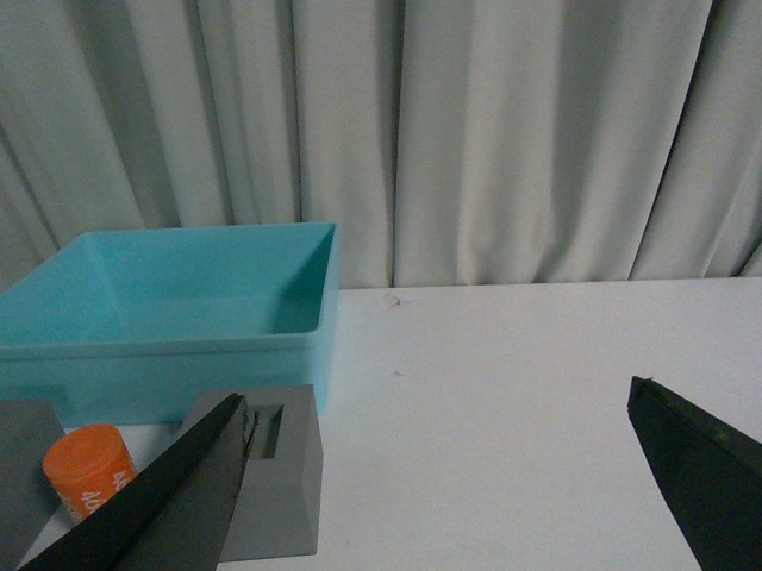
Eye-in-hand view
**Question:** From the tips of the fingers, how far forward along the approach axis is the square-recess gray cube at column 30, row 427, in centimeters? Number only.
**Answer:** 16.3

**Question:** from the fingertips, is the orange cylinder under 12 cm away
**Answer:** No

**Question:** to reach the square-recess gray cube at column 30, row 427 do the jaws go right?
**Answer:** No

